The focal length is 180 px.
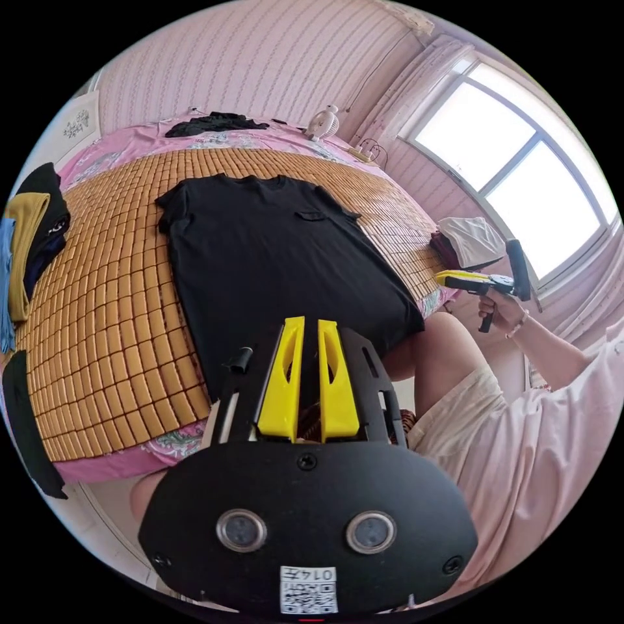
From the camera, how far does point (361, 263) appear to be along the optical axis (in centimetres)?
47.4

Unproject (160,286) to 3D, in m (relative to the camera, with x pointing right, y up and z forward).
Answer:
(-0.262, 0.053, 0.244)

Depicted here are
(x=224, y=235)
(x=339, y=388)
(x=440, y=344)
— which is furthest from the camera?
(x=440, y=344)

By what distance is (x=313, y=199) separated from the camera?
0.534 m

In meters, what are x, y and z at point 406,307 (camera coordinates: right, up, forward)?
(0.255, 0.029, 0.472)

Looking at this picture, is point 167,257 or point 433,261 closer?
point 167,257

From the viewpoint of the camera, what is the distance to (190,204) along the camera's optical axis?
12.88 inches

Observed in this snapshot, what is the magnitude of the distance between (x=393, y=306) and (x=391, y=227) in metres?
0.454

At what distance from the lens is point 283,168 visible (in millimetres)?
589

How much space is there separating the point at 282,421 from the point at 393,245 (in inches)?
27.77

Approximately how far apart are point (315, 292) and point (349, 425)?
31.7 centimetres

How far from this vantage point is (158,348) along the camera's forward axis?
0.693ft

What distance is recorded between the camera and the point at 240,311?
0.285 meters

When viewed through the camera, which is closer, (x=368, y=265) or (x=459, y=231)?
(x=368, y=265)

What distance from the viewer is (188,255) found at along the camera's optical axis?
0.278 m

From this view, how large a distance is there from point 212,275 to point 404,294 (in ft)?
1.594

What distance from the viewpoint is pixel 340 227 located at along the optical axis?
0.512m

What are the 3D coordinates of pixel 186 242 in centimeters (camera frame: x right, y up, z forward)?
(-24.7, 14.5, 28.5)

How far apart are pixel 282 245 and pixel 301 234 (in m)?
0.076

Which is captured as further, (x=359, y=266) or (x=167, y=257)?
(x=359, y=266)

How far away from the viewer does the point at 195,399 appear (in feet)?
0.677

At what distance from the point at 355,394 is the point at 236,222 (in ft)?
1.417

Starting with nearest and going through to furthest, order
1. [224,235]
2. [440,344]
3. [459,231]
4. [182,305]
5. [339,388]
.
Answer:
[339,388], [182,305], [224,235], [440,344], [459,231]
